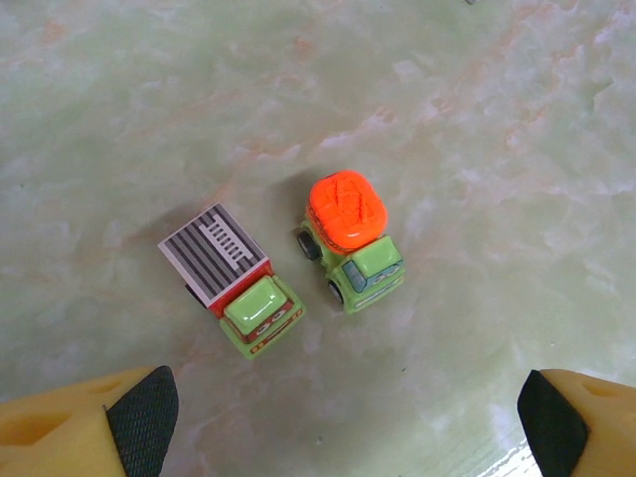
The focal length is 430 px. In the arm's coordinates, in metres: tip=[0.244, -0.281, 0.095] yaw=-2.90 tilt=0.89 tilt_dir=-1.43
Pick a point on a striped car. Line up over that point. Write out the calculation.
Striped car: pixel (232, 280)
Spot straight below the gripper: (326, 377)
Gap right in the picture ≈ -0.035 m
Gap up in the picture ≈ 0.029 m
Picture right, in the arm's axes = (cos(yaw), sin(yaw)) = (cos(-2.90), sin(-2.90)) = (-0.971, -0.239)
Picture up, in the arm's axes = (-sin(yaw), cos(yaw)) = (0.239, -0.971)
Move = gap right × picture right + gap up × picture up = -0.035 × (-0.971, -0.239) + 0.029 × (0.239, -0.971) = (0.041, -0.020) m
Target = tip + move = (0.244, -0.281) + (0.041, -0.020) = (0.285, -0.301) m
Length of the move = √(0.041² + (-0.020)²) = 0.046 m
Lined up to begin with (within 0.02 m)? 0.046 ≥ 0.02, so no
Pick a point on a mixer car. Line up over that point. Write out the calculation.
Mixer car: pixel (351, 242)
Spot straight below the gripper: (326, 377)
Gap right in the picture ≈ 0.005 m
Gap up in the picture ≈ 0.046 m
Picture right, in the arm's axes = (cos(yaw), sin(yaw)) = (cos(-2.90), sin(-2.90)) = (-0.971, -0.239)
Picture up, in the arm's axes = (-sin(yaw), cos(yaw)) = (0.239, -0.971)
Move = gap right × picture right + gap up × picture up = 0.005 × (-0.971, -0.239) + 0.046 × (0.239, -0.971) = (0.006, -0.046) m
Target = tip + move = (0.244, -0.281) + (0.006, -0.046) = (0.250, -0.327) m
Length of the move = √(0.006² + (-0.046)²) = 0.046 m
Lined up to begin with (within 0.02 m)? 0.046 ≥ 0.02, so no
